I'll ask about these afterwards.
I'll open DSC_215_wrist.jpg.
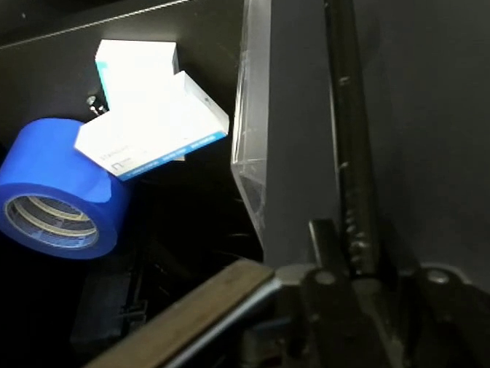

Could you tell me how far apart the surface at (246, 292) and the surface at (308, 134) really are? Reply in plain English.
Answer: It comes to 120 millimeters.
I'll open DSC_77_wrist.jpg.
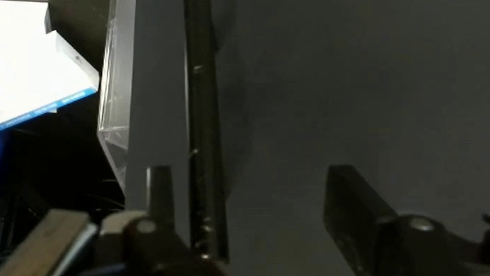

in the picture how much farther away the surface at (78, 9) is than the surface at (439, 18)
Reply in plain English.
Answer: Looks like 144 millimeters.
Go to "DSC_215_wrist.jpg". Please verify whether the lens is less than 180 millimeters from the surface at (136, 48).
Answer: No.
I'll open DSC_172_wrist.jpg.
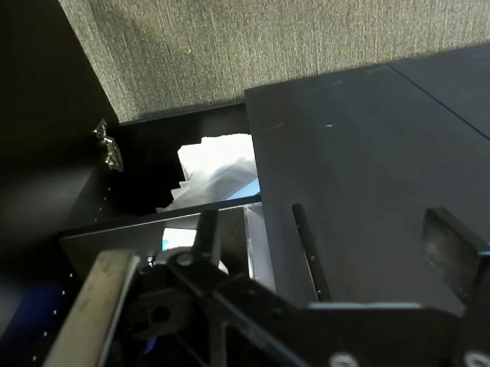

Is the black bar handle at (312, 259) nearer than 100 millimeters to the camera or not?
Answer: No.
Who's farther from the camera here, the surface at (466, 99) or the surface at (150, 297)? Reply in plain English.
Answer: The surface at (466, 99) is further.
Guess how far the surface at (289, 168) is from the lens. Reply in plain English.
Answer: It's about 548 millimeters away.
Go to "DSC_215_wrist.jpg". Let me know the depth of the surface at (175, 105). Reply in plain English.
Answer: Looks like 399 millimeters.
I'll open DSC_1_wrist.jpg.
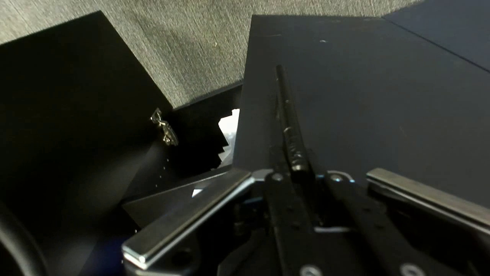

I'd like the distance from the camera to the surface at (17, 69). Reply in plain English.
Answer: About 467 millimeters.
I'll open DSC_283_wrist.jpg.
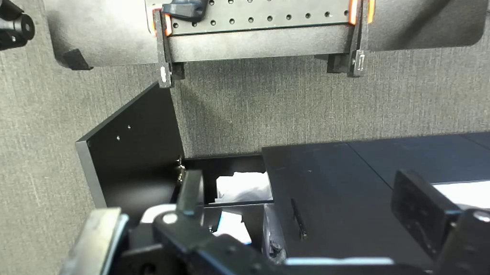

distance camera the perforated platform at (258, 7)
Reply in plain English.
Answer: Around 489 millimeters.
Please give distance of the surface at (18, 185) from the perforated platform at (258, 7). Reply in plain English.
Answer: It comes to 1422 millimeters.
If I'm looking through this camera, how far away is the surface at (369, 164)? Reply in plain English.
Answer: The camera is 1154 millimeters from the surface at (369, 164).
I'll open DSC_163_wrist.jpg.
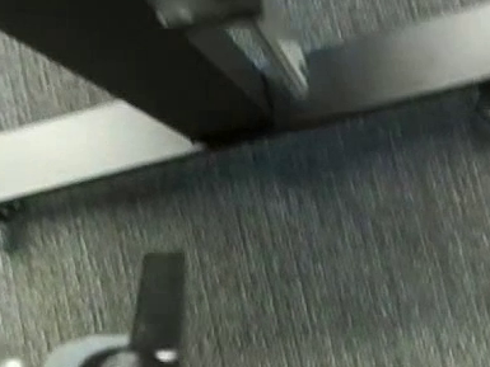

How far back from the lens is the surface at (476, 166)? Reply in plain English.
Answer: Around 994 millimeters.
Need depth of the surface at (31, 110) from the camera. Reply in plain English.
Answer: Roughly 1104 millimeters from the viewpoint.
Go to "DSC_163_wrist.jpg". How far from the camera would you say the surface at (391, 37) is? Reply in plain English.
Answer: Its depth is about 914 millimeters.
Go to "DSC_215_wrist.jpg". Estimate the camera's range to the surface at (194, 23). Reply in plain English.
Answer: The camera is 388 millimeters from the surface at (194, 23).
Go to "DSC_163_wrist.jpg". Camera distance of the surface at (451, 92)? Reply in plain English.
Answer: Depth: 909 millimeters.
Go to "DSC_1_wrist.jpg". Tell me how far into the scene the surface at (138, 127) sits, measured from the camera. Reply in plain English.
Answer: The depth is 702 millimeters.
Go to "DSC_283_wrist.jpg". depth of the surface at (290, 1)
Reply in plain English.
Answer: 486 millimeters.
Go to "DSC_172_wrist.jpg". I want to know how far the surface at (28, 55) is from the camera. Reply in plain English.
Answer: The surface at (28, 55) sits about 617 millimeters away.
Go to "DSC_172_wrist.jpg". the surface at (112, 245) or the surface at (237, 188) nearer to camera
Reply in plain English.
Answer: That would be the surface at (112, 245).
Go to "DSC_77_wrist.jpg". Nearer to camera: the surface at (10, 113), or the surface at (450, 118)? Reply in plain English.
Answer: The surface at (450, 118) is nearer.
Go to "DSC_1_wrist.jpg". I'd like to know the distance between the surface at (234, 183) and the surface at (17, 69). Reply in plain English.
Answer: 526 millimeters or so.
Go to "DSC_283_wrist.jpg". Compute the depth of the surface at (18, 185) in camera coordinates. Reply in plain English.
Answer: Close to 1454 millimeters.
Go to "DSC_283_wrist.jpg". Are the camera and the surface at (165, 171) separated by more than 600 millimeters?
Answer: Yes.
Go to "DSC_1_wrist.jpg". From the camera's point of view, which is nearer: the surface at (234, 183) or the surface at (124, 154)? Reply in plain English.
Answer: Should be the surface at (234, 183).
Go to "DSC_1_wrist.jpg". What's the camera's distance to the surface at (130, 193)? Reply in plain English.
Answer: Estimated at 580 millimeters.
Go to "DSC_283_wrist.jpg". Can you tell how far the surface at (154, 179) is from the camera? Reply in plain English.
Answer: Around 928 millimeters.
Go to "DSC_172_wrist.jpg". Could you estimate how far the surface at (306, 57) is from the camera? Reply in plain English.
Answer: Depth: 952 millimeters.
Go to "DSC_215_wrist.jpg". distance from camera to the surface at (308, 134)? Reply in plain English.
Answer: 227 millimeters, roughly.
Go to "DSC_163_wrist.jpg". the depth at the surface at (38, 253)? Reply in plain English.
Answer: Estimated at 1076 millimeters.
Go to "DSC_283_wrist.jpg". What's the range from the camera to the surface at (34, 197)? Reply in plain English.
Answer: 1473 millimeters.
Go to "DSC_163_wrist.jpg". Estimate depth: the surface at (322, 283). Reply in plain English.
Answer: 1011 millimeters or so.
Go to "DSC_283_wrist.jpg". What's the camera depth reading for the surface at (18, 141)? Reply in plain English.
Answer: Somewhere near 1397 millimeters.
